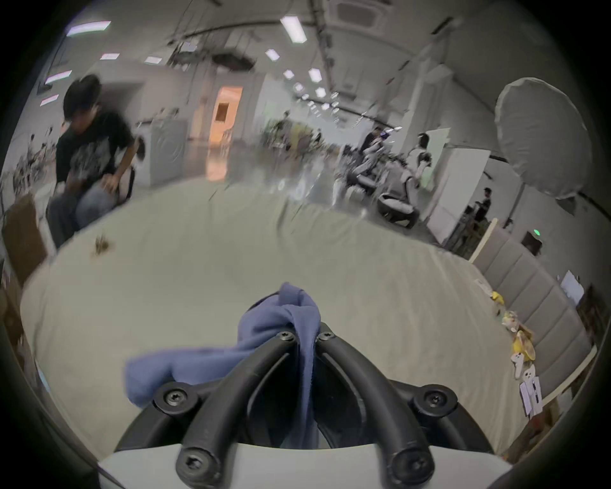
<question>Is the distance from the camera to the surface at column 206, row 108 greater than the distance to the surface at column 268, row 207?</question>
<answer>Yes</answer>
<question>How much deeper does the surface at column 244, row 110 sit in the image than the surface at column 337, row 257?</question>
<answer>~15.1 feet</answer>
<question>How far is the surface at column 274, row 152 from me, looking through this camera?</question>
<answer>~16.9 feet</answer>
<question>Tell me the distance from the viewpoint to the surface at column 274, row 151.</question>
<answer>~16.9 feet</answer>
